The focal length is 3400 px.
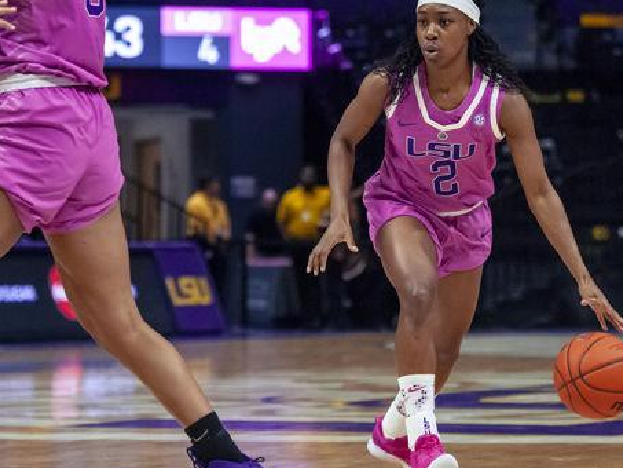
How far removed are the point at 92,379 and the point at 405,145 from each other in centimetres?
1096

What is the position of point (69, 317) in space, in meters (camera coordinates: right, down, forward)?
(-2.39, 0.82, 33.48)

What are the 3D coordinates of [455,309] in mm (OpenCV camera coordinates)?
(569, 295, 13400)

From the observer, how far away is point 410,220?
1322 centimetres

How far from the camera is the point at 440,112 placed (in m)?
13.1

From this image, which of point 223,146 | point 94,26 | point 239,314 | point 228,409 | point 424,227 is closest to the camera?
point 94,26

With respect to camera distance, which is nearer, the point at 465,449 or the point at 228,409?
the point at 465,449

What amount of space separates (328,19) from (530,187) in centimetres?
2949

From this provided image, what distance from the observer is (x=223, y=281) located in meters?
39.0

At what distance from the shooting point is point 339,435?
51.6 ft

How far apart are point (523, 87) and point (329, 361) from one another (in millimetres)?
14543

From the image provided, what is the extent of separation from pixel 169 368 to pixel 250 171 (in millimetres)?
37175

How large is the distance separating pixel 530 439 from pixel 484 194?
2068 mm

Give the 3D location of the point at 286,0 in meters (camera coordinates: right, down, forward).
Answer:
(-0.32, -3.05, 44.46)

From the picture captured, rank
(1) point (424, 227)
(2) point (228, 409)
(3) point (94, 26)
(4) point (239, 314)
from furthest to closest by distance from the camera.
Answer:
(4) point (239, 314) > (2) point (228, 409) > (1) point (424, 227) > (3) point (94, 26)

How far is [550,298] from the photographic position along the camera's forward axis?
39.6 meters

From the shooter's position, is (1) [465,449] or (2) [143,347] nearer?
(2) [143,347]

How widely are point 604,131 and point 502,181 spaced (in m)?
2.55

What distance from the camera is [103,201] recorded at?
10.2 meters

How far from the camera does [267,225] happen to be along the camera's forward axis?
40.6 metres

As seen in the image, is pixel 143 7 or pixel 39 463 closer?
pixel 39 463

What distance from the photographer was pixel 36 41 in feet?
32.8

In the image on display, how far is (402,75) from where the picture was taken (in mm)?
13333
